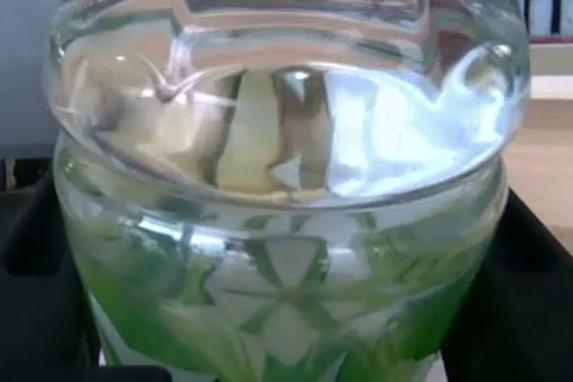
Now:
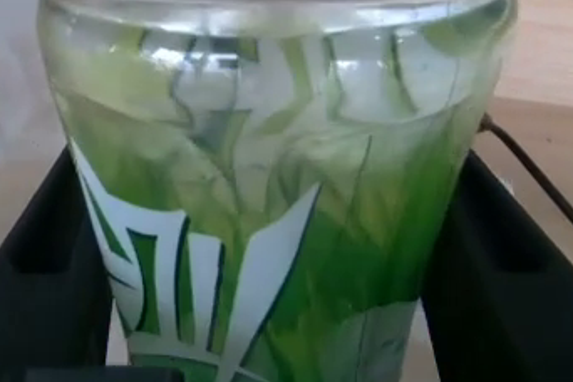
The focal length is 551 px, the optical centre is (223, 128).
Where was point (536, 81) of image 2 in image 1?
[557, 212]
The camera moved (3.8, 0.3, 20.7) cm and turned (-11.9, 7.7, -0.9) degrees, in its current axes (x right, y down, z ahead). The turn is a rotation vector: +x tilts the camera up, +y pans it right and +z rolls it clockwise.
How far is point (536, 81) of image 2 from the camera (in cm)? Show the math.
Match in image 1: (557, 212)
Lens distortion: small
With the camera's turn undone = (557, 212) rotated by (11.9, -7.7, 0.9) degrees = (460, 99)
Parallax in x = 460 − 536 = -76 px
Pixels from centre = 460 − 223 = 237 px
Depth = (focal length × move right − pixels from centre × move ahead) ÷ parallax = (551 × 3.8 − 237 × 20.7) ÷ (-76) = (2093.8 − 4905.9) ÷ (-76) = -2812.1 ÷ (-76) = 37.0 cm
